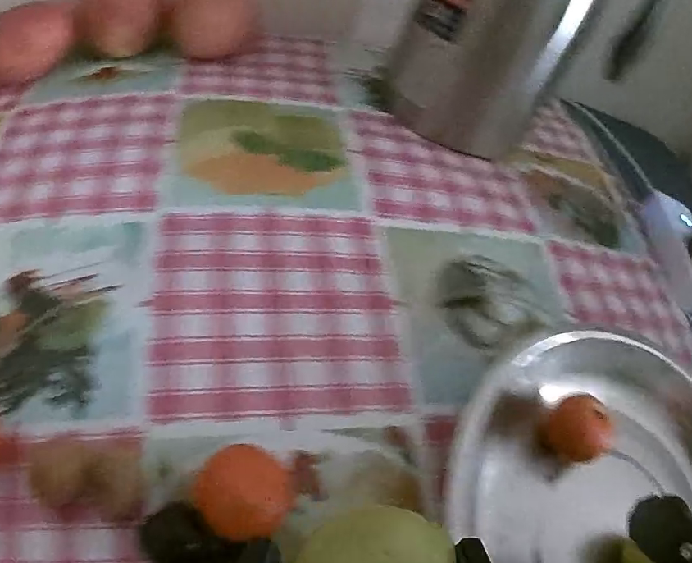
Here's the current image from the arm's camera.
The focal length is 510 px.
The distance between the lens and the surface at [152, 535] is 0.152 m.
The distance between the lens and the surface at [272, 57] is 0.400 m.
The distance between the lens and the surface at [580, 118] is 0.492 m.
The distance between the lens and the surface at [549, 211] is 0.356 m.
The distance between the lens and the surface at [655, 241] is 0.384 m.
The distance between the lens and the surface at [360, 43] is 0.456 m.
